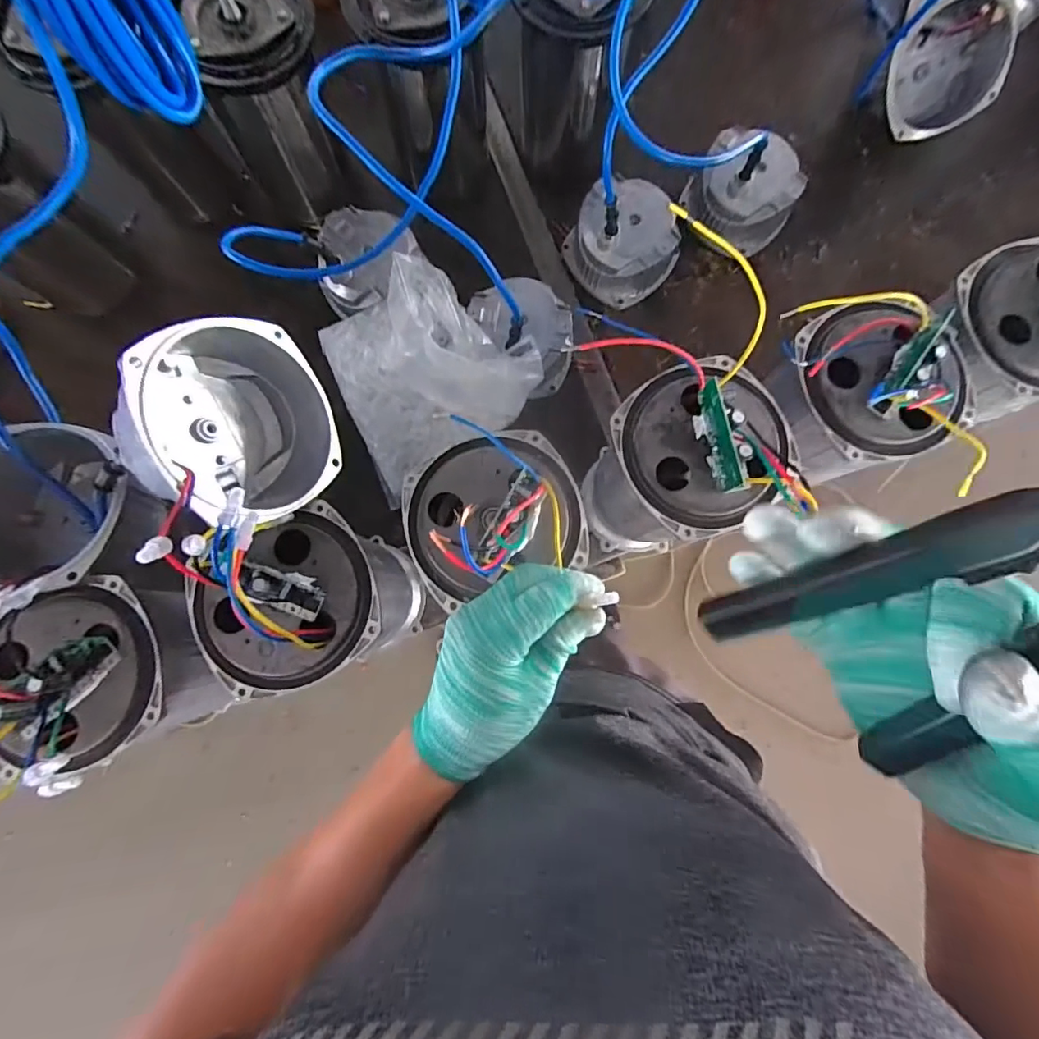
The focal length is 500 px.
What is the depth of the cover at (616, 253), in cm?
61.7
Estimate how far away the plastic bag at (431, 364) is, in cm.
54.0
